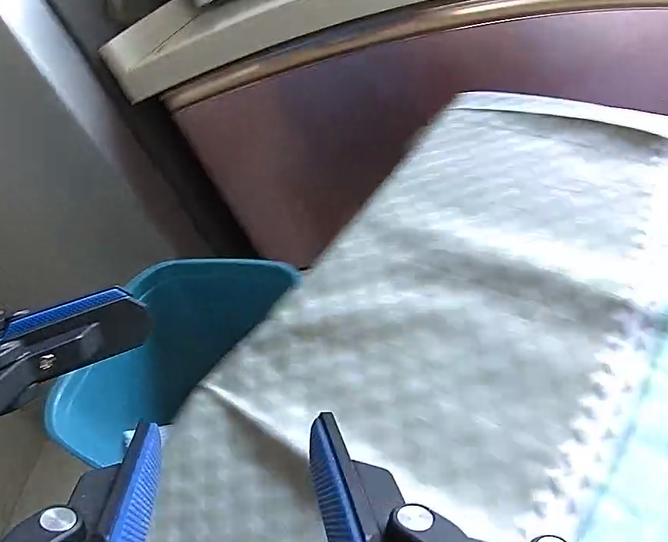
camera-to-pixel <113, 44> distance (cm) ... 48.7
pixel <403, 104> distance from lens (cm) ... 51.9
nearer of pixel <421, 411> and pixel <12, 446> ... pixel <421, 411>
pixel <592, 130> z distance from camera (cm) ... 26.0
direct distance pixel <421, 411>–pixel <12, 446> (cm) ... 144.4
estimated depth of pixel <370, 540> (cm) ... 7.2
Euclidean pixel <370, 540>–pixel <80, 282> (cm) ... 72.7
